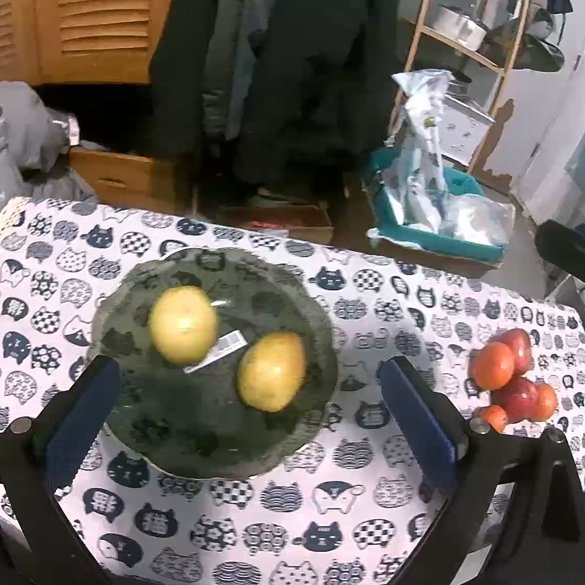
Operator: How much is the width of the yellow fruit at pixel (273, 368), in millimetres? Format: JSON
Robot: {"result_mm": 59}
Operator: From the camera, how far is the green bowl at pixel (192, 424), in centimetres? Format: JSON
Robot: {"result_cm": 28.6}
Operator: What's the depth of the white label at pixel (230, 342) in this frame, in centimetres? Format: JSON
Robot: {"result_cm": 34.3}
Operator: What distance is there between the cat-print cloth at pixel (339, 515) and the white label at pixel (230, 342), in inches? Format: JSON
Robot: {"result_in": 8.7}
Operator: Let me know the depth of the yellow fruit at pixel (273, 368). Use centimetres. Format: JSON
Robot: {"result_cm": 27.0}
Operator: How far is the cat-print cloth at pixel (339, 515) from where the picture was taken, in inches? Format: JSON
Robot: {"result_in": 8.9}
